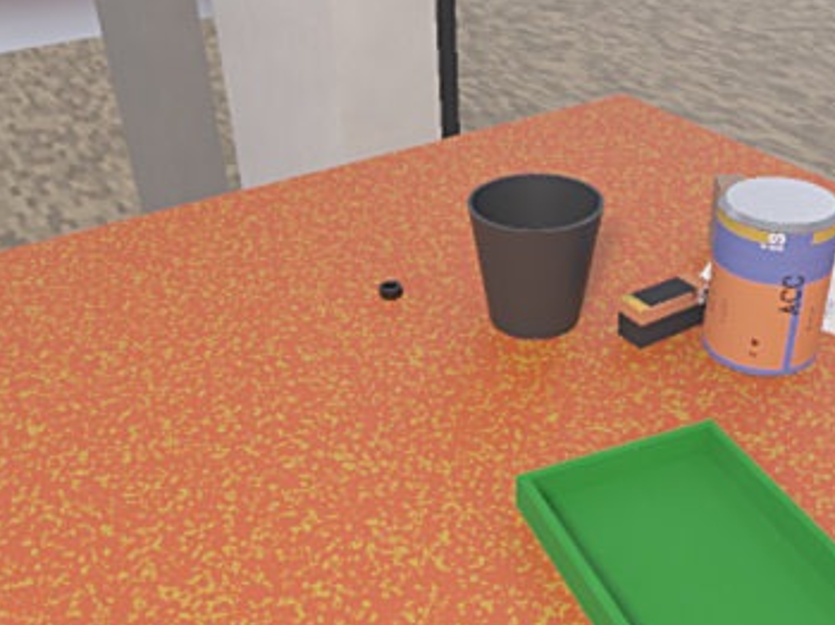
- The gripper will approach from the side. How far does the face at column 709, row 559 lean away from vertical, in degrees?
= 90
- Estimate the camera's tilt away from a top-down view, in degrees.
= 59
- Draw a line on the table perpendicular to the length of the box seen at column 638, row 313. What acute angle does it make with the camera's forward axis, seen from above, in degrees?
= 29
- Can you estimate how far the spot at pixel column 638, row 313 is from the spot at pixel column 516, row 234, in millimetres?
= 100
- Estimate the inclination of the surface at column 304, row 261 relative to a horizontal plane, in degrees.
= 0
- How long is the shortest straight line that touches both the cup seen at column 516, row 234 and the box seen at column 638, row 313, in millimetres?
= 25
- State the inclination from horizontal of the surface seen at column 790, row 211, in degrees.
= 1
